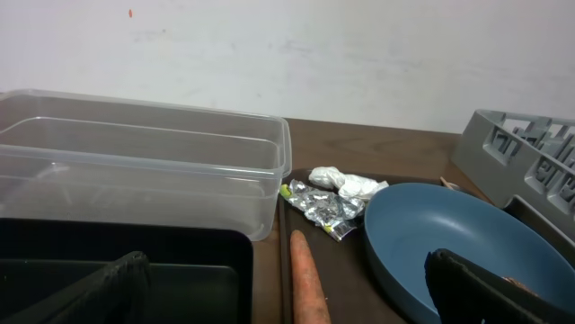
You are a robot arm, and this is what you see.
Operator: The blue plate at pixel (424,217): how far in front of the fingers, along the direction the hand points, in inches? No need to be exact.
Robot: 9
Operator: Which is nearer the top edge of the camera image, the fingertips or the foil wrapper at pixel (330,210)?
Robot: The foil wrapper at pixel (330,210).
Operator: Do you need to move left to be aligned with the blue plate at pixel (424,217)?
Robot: No.
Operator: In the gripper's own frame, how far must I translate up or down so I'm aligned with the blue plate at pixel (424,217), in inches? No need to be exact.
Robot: down: 6
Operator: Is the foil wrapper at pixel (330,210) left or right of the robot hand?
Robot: right
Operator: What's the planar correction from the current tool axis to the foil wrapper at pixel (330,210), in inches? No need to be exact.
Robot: right: 2; down: 5
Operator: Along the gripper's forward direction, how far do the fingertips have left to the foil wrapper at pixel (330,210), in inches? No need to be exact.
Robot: 9
